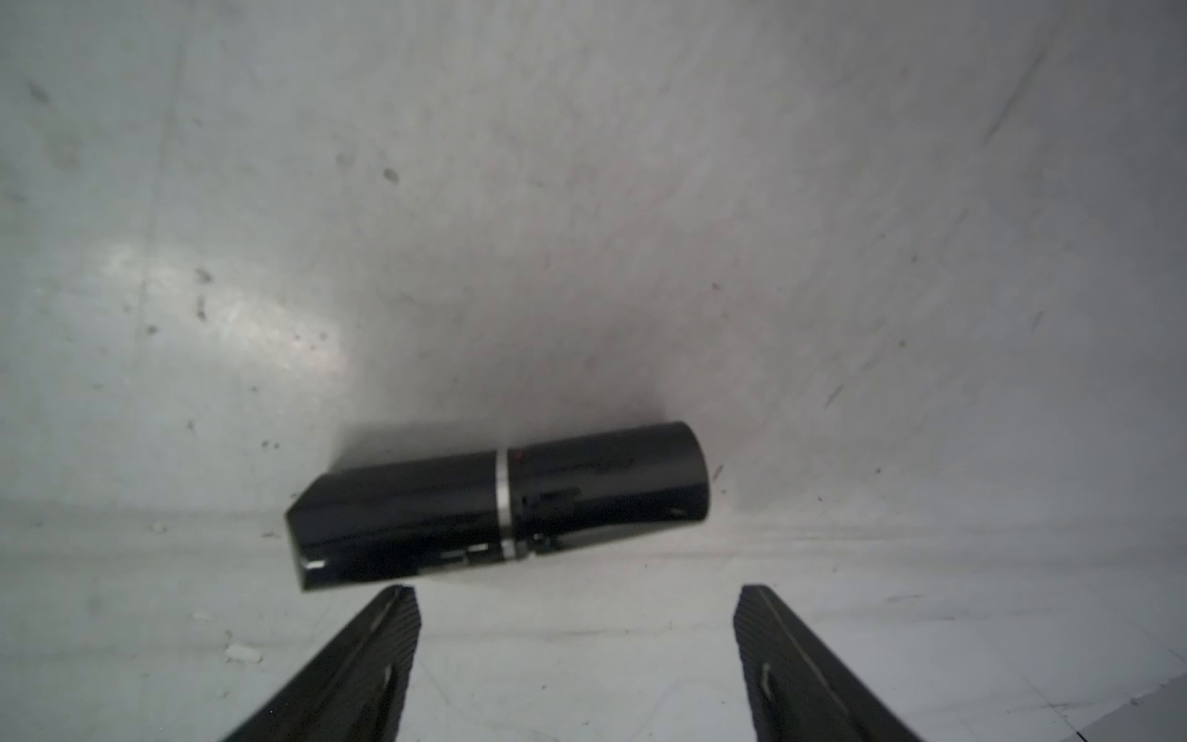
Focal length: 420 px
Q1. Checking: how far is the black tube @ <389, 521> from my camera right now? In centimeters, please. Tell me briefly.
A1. Maybe 7.7 centimetres.

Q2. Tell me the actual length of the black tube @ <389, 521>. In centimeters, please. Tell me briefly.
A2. About 7.9 centimetres, I think.

